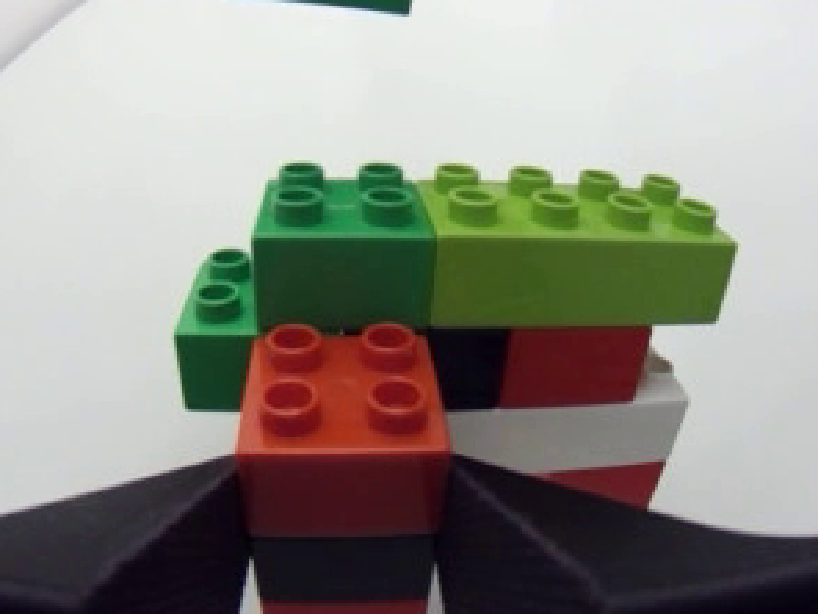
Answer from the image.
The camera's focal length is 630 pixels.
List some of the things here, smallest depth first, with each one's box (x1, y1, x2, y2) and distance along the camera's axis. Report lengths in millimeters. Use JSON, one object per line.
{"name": "red toy block", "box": [238, 324, 450, 537], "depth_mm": 96}
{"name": "lime green toy block", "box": [420, 166, 738, 326], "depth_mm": 111}
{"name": "red toy block", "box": [500, 326, 652, 407], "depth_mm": 121}
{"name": "white toy block", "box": [448, 354, 688, 473], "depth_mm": 127}
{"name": "red toy block", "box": [542, 462, 666, 509], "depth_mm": 133}

